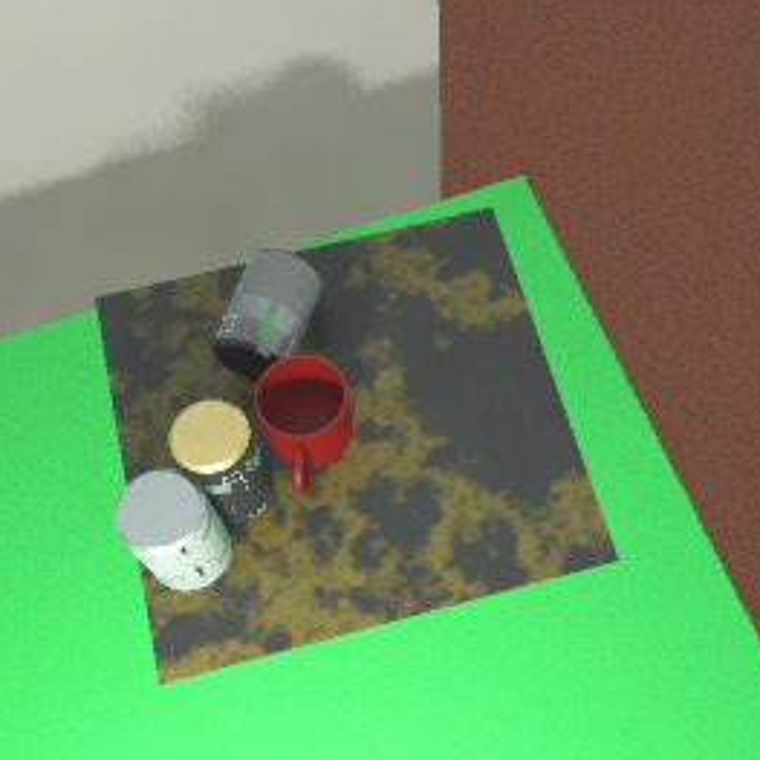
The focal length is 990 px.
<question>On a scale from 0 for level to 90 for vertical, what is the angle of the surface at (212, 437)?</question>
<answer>about 0°</answer>
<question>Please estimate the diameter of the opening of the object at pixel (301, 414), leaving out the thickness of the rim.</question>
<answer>about 7.7 centimetres</answer>
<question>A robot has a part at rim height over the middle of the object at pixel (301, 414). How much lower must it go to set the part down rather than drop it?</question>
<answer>about 6.5 centimetres</answer>
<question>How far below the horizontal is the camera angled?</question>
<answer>about 61°</answer>
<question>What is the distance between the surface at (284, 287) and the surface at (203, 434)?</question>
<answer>about 18.9 centimetres</answer>
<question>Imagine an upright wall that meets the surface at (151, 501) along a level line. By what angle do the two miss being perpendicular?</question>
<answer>about 0°</answer>
